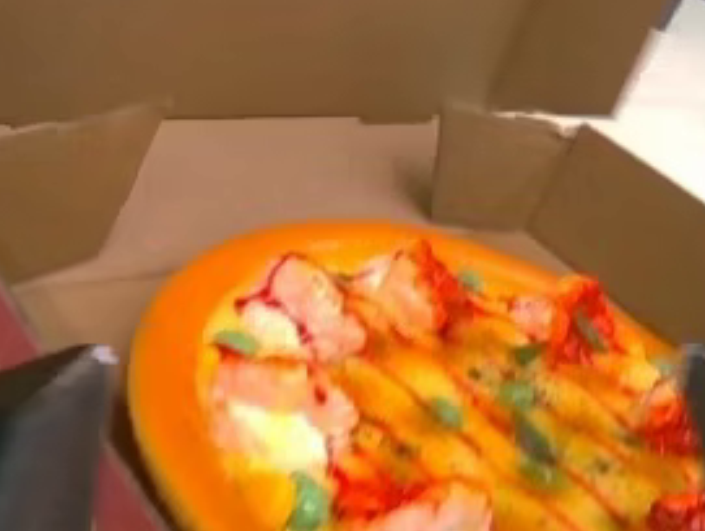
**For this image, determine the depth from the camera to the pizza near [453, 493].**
7.7 inches

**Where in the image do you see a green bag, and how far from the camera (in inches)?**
I don't see a green bag.

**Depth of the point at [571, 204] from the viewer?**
13.8 inches

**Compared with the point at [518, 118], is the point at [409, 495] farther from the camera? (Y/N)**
N

